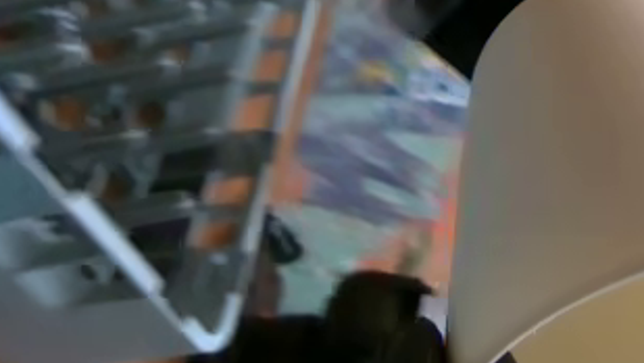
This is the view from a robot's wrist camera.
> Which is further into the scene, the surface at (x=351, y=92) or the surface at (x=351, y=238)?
surface at (x=351, y=238)
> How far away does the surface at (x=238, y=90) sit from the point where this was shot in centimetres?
49.1
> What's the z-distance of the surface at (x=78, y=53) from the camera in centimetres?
30.1
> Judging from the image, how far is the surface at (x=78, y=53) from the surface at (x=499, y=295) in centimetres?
26.2
